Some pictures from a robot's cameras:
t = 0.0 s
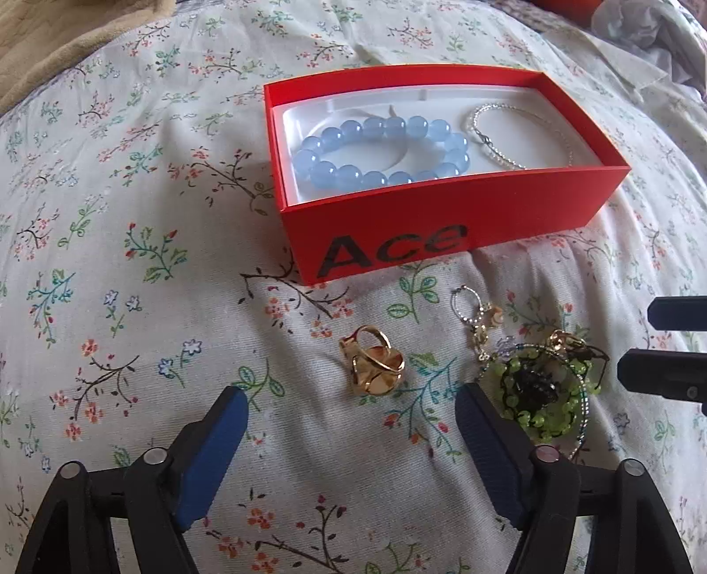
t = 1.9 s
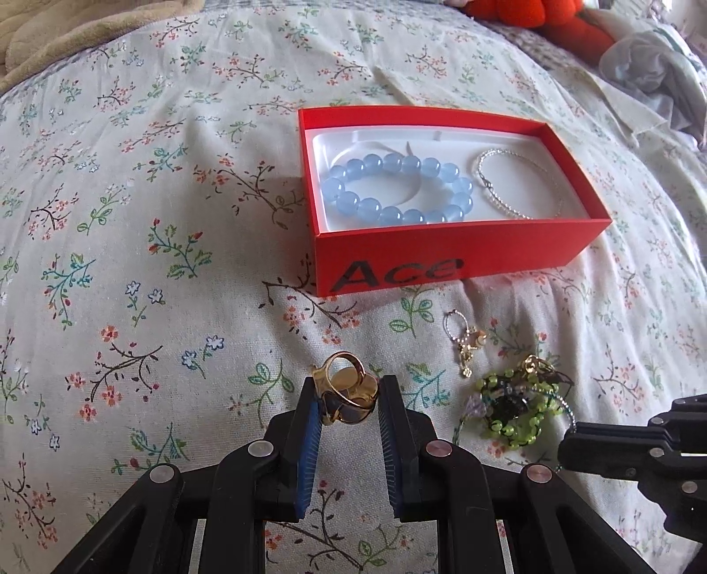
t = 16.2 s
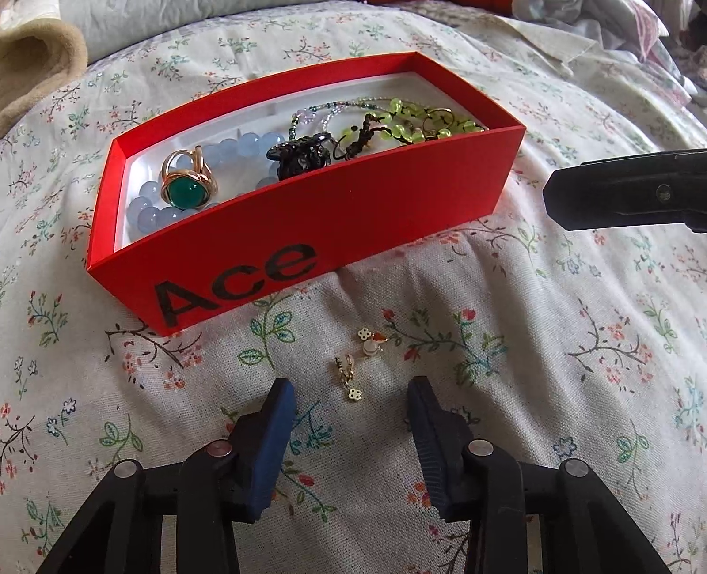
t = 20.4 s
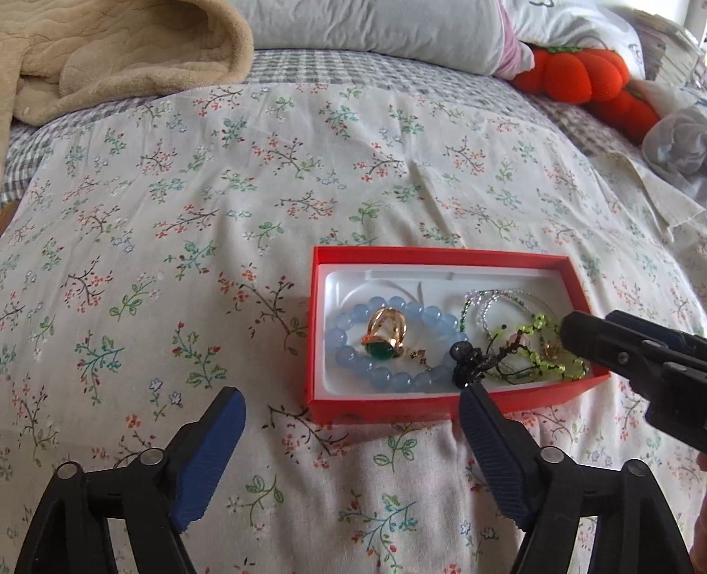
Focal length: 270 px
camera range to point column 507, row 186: 35.5 centimeters
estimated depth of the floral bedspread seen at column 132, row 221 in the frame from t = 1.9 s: 16.9 centimeters
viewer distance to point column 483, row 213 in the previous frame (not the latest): 15.4 centimeters
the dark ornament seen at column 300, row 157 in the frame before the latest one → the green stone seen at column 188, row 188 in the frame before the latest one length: 4.6 centimeters
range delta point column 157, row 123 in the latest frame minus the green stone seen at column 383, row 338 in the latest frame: 15.4 centimeters
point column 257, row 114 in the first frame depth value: 20.6 centimeters
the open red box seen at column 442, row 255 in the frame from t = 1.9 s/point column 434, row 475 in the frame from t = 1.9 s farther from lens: the open red box seen at column 442, row 255 in the frame from t = 1.9 s
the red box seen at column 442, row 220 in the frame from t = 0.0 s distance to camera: 12.9 centimeters
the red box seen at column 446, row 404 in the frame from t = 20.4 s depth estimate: 15.2 centimeters
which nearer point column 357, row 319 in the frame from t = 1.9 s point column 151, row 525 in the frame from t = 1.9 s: point column 151, row 525 in the frame from t = 1.9 s
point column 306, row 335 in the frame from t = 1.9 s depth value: 15.9 centimeters
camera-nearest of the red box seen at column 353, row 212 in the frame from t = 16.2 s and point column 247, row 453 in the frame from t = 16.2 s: point column 247, row 453 in the frame from t = 16.2 s
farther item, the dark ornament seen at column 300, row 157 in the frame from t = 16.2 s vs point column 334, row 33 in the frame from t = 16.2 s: point column 334, row 33 in the frame from t = 16.2 s
